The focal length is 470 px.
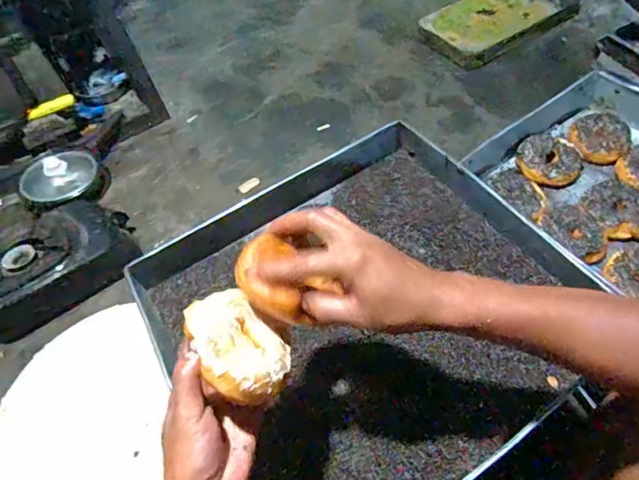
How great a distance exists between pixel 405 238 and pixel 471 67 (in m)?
1.11

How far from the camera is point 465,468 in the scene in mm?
471

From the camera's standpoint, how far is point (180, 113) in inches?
65.27

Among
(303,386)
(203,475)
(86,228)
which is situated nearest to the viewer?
(203,475)

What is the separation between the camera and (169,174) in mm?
1490

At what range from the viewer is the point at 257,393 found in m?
0.36

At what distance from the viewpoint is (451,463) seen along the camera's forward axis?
1.561 ft

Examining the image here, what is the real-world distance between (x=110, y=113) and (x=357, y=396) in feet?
4.62

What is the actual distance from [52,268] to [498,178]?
3.328 feet

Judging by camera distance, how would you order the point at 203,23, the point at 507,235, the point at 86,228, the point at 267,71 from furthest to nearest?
the point at 203,23, the point at 267,71, the point at 86,228, the point at 507,235

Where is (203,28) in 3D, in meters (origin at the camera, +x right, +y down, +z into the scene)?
(-0.525, -0.968, 2.192)

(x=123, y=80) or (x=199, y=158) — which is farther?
(x=123, y=80)

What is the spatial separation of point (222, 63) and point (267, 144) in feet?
2.05

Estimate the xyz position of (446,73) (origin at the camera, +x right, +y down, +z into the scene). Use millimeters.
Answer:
(426, -556, 1535)

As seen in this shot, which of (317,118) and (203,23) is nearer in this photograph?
(317,118)

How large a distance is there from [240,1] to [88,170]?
1.28 m

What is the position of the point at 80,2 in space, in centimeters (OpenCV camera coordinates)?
(-70.3, -70.1, 144.9)

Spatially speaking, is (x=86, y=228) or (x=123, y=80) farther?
(x=123, y=80)

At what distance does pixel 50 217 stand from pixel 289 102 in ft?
2.62

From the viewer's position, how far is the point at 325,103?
58.85 inches

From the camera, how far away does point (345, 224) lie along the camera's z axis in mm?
385

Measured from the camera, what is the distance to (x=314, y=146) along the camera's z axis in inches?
57.28

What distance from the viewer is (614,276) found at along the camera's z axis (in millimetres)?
576
